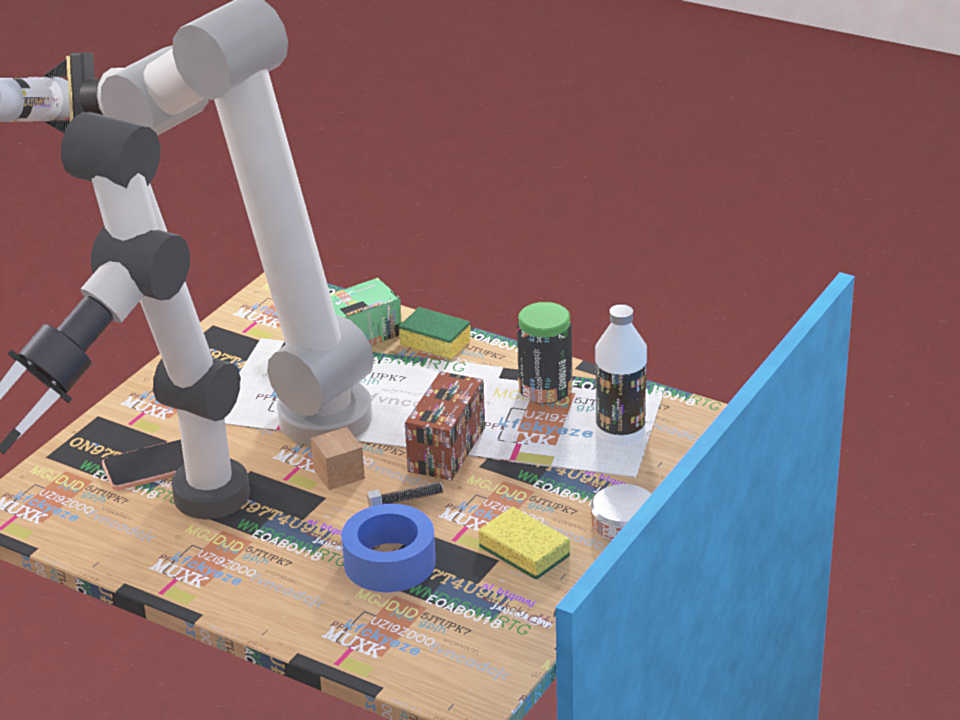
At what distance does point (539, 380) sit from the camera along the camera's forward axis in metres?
2.814

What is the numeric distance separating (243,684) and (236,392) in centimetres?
109.9

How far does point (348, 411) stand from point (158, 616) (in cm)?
42.0

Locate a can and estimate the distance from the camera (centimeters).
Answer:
(615, 508), 259.0 centimeters

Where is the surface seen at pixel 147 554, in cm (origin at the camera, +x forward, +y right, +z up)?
(259.9, -42.2, -24.7)

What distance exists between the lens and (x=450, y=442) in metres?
2.668

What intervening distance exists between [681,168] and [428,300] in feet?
2.761

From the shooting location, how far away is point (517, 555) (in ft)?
8.323

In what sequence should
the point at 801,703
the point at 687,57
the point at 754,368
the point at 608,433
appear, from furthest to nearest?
the point at 687,57
the point at 754,368
the point at 801,703
the point at 608,433

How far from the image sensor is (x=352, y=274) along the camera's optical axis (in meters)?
4.684

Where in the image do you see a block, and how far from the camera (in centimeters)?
(337,458), 267.7 centimeters

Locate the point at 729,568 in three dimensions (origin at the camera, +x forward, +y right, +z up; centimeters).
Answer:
(250.7, 30.6, -25.5)

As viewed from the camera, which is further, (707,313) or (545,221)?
(545,221)

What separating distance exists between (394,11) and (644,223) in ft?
4.576

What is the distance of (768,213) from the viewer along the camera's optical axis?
4.853 meters

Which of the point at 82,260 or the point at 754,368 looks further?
the point at 82,260

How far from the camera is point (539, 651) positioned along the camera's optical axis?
2425mm

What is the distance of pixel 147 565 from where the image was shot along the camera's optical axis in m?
2.581

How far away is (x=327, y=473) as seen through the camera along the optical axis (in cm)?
268.2
